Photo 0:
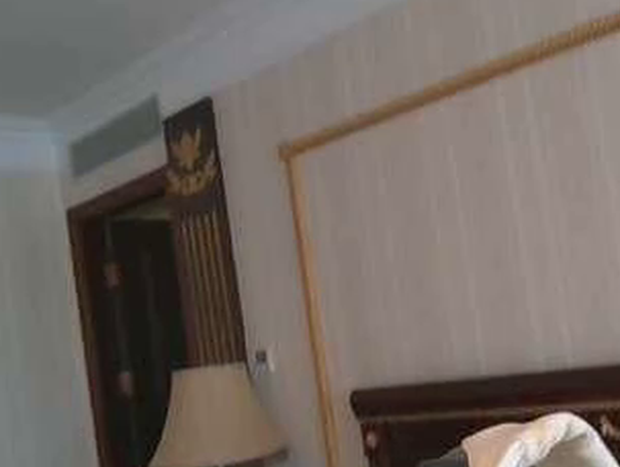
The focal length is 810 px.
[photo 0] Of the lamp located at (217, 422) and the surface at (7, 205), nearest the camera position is the lamp located at (217, 422).
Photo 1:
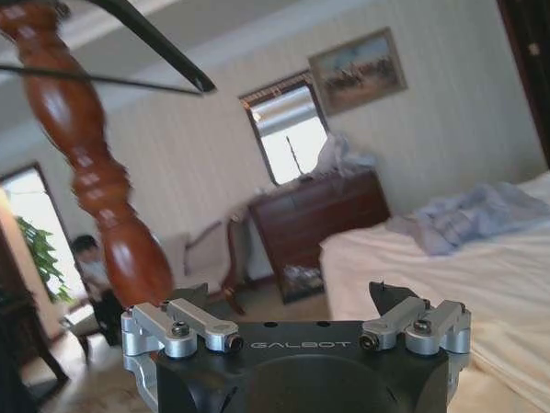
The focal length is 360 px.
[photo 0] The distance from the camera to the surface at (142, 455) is 3.64m.
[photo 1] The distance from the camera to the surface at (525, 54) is 3.24m.
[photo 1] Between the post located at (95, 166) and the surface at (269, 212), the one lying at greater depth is the surface at (269, 212).
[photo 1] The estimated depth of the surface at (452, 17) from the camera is 3.39m.
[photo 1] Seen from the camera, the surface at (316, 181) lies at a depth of 3.19m.
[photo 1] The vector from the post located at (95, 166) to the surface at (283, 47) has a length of 3.46m.
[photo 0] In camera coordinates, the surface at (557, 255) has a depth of 1.93m.
